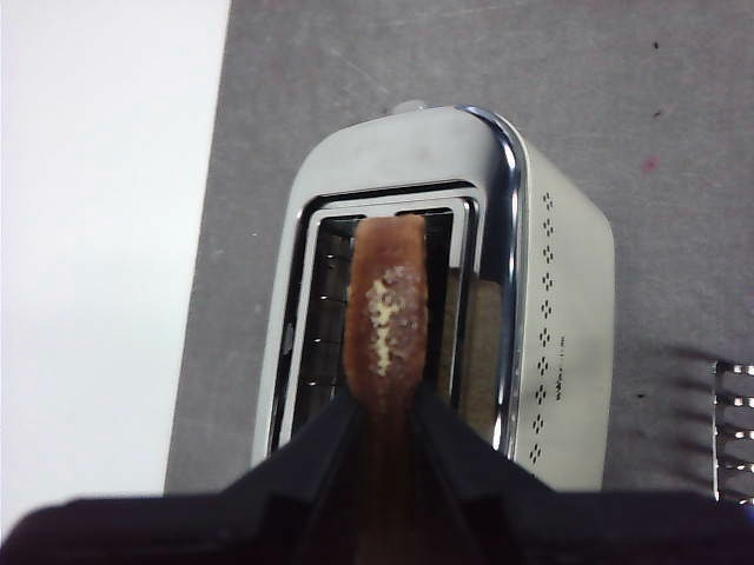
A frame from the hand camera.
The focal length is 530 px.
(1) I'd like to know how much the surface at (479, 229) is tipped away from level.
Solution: approx. 2 degrees
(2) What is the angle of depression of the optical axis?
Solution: approx. 51 degrees
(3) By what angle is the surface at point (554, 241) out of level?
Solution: approx. 90 degrees
